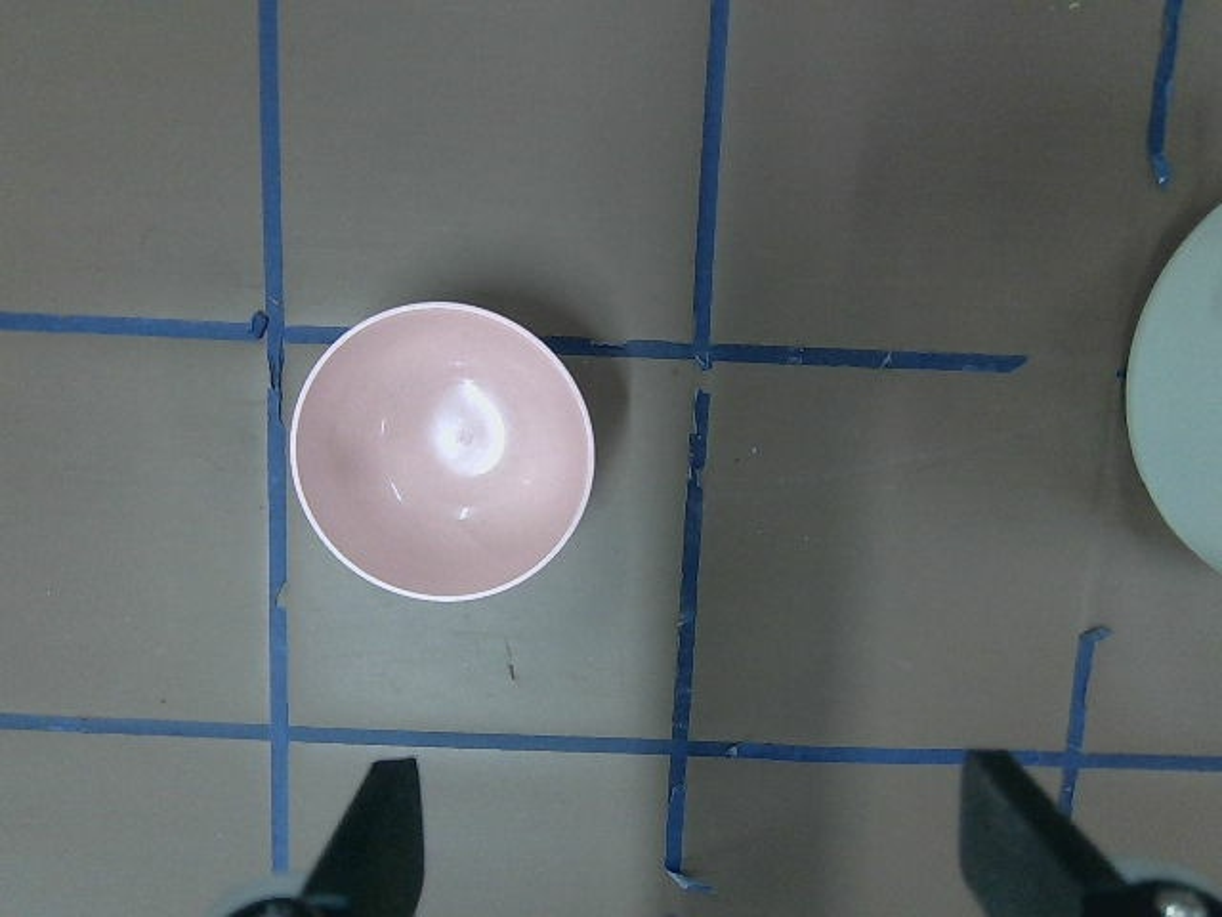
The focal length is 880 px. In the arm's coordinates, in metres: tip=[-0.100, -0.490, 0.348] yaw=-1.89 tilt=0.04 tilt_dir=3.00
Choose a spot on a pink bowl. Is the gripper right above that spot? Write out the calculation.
Pink bowl: pixel (443, 438)
Going straight down, the gripper lands at: (633, 472)
Offset right in the image ≈ -0.107 m
Offset up in the image ≈ 0.023 m
Image right, in the arm's axes = (cos(yaw), sin(yaw)) = (cos(-1.89), sin(-1.89)) = (-0.314, -0.949)
Image up, in the arm's axes = (-sin(yaw), cos(yaw)) = (0.949, -0.314)
Move = offset right × image right + offset up × image up = -0.107 × (-0.314, -0.949) + 0.023 × (0.949, -0.314) = (0.055, 0.094) m
New position = tip + move = (-0.100, -0.490) + (0.055, 0.094) = (-0.045, -0.396) m
Distance to move = √(0.055² + 0.094²) = 0.109 m
Lined up (within 0.02 m)? 0.109 ≥ 0.02, so no
